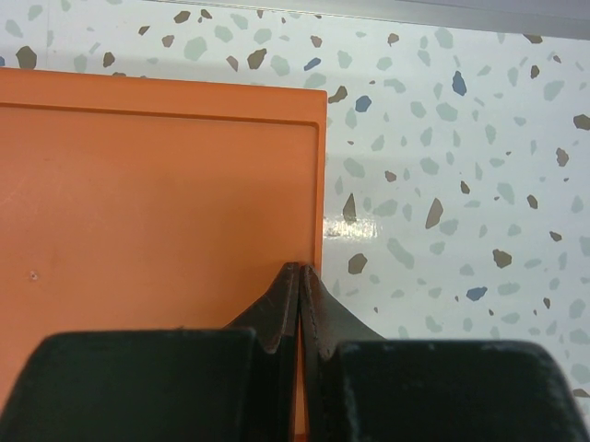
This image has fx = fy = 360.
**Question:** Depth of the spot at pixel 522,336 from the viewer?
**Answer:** Roughly 31.9 cm.

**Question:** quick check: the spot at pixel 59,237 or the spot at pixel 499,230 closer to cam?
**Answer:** The spot at pixel 59,237.

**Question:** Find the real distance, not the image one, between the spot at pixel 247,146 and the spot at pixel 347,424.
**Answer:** Roughly 13.2 cm.

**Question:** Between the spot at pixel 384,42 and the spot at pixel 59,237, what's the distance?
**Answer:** Roughly 28.7 cm.

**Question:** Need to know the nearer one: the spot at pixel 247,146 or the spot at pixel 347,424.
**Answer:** The spot at pixel 347,424.

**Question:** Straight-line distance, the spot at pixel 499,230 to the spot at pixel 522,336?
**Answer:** Roughly 9.7 cm.

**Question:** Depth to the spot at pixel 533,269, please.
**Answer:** Roughly 32.1 cm.

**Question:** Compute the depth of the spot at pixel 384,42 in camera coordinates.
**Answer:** Roughly 31.0 cm.

